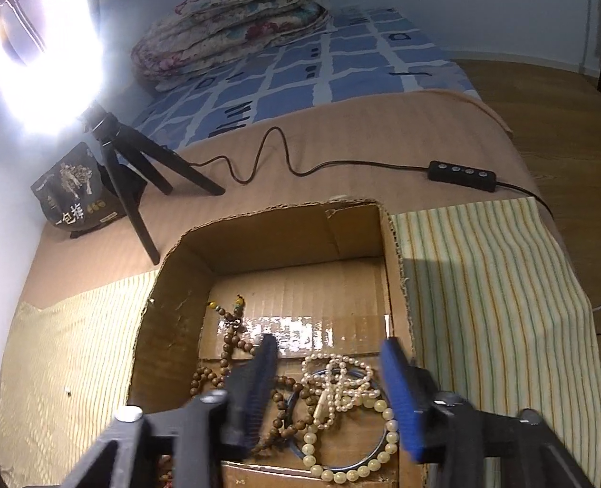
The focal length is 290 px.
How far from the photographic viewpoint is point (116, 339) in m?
0.28

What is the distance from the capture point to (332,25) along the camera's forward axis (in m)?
0.84

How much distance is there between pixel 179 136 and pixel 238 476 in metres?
0.61

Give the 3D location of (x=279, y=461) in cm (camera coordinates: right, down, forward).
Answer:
(-1.8, 14.4, 15.6)

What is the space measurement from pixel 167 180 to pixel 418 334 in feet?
1.42

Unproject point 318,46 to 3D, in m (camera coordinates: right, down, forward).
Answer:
(0.039, -0.569, 0.700)

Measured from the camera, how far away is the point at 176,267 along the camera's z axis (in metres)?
0.22

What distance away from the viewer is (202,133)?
53.6 centimetres

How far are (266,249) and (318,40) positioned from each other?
2.679 feet

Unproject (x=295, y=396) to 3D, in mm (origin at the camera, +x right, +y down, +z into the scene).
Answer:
(-5, 103, 179)

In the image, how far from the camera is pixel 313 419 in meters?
0.16

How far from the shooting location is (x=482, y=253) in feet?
0.65

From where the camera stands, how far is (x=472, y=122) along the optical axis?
12.00 inches

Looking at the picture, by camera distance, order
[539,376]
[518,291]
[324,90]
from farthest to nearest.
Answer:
[324,90]
[518,291]
[539,376]

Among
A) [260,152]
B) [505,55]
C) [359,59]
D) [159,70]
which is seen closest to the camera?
[260,152]

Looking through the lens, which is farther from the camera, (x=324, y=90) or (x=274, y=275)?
(x=324, y=90)

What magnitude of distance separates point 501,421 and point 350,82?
54.6 cm

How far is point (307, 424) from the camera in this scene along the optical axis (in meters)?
0.16

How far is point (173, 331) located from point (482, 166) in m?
0.33

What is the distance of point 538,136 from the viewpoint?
2.258ft

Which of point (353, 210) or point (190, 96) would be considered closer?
point (353, 210)

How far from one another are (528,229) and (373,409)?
0.19 metres
